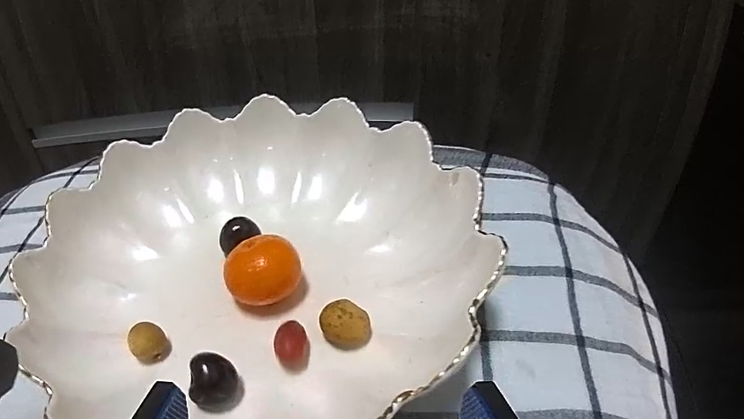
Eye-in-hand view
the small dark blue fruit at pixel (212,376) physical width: 1 inch
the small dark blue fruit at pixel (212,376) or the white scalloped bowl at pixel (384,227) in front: The small dark blue fruit
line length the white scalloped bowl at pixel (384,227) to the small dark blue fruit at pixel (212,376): 6 inches
